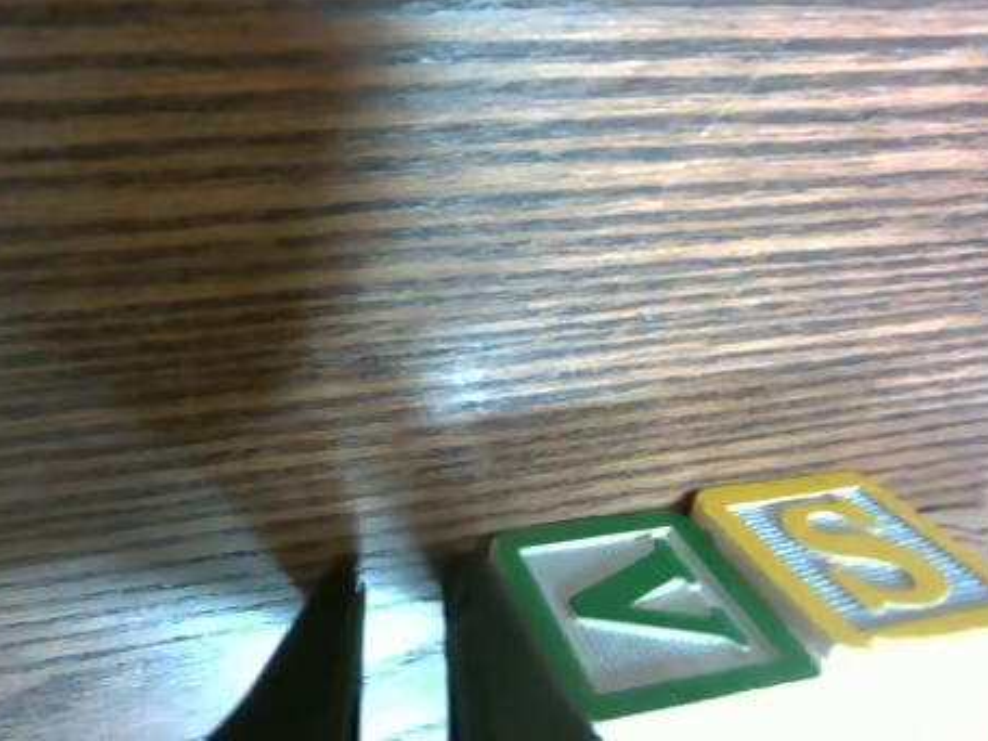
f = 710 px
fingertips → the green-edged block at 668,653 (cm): 3.6
